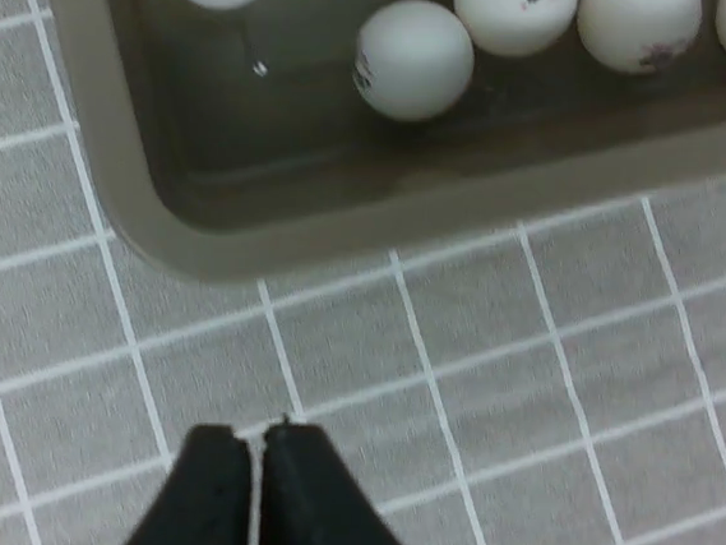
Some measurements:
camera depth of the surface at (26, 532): 37 centimeters
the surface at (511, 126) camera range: 42 centimeters
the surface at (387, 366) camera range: 40 centimeters
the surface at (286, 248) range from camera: 29 centimeters
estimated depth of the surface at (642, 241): 44 centimeters
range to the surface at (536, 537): 42 centimeters
